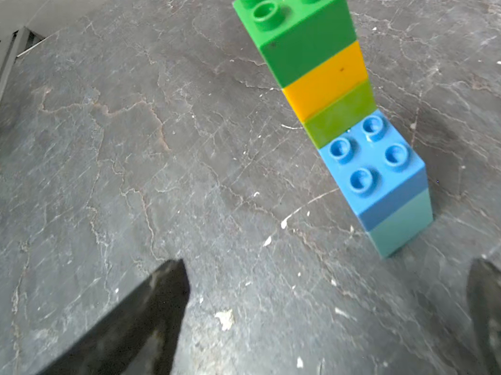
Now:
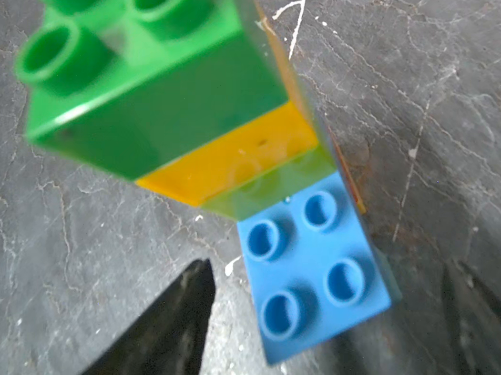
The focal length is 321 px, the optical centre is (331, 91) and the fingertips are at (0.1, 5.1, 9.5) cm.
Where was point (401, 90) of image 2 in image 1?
[400, 87]
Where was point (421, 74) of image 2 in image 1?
[413, 74]
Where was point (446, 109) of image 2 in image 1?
[434, 94]
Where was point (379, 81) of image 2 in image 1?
[383, 83]
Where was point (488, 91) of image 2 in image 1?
[463, 78]
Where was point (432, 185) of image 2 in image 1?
[429, 144]
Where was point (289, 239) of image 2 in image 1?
[355, 148]
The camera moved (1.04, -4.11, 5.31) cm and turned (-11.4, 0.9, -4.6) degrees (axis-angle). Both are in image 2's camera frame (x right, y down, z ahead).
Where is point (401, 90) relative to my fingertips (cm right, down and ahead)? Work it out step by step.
Same point in image 1: (400, 87)
Lens distortion: small
Without the rotation = (400, 87) rotated by (11.4, -0.9, 4.6) degrees = (399, 28)
Shift in y = 28 − 90 = -62 px
Pixels from centre = 28 − 91 = -63 px
Depth = (focal length × move down − pixels from centre × move ahead) ÷ shift = (321 × (-4.11) − (-63) × 5.31) ÷ (-62) = (-1319.31 − (-334.53)) ÷ (-62) = -984.78 ÷ (-62) = 15.9 cm
Right of the camera = (x − centre x) × depth ÷ focal length = (401 − 331) × 15.9 ÷ 321 = 3.5 cm
Down from the camera = (y − centre y) × depth ÷ focal length = (90 − 91) × 15.9 ÷ 321 = 0.0 cm
From the fingertips = (right, down, depth) − fingertips = (3.5, 0.0, 15.9) − (0.1, 5.1, 9.5) = (3.4, -5.1, 6.4) cm
Would closing now pinch that exact spot? no
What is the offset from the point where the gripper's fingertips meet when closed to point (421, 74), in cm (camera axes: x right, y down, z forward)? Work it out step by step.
Same point in image 1: (413, 74)
Lens distortion: small
Without the rotation = (413, 74) rotated by (11.4, -0.9, 4.6) degrees = (414, 15)
Shift in y = 15 − 74 = -59 px
Pixels from centre = 15 − 91 = -76 px
Depth = (focal length × move down − pixels from centre × move ahead) ÷ shift = (321 × (-4.11) − (-76) × 5.31) ÷ (-59) = (-1319.31 − (-403.56)) ÷ (-59) = -915.75 ÷ (-59) = 15.5 cm
Right of the camera = (x − centre x) × depth ÷ focal length = (421 − 331) × 15.5 ÷ 321 = 4.3 cm
Down from the camera = (y − centre y) × depth ÷ focal length = (74 − 91) × 15.5 ÷ 321 = -0.8 cm
From the fingertips = (right, down, depth) − fingertips = (4.3, -0.8, 15.5) − (0.1, 5.1, 9.5) = (4.2, -5.9, 6.0) cm
Would closing now pinch that exact spot? no
